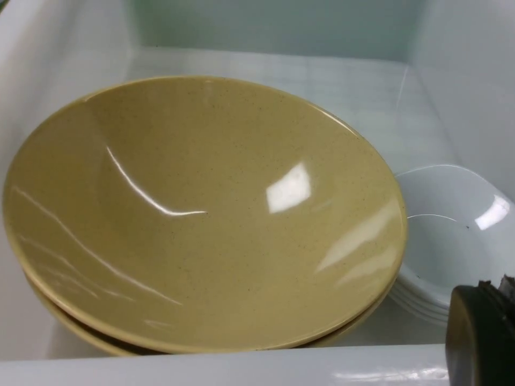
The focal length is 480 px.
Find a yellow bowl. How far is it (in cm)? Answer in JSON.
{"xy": [203, 208], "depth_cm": 35.2}
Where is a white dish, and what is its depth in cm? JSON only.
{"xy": [477, 242], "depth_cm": 38.0}
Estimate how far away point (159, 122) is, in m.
0.34
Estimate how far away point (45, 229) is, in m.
0.25
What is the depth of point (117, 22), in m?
0.50
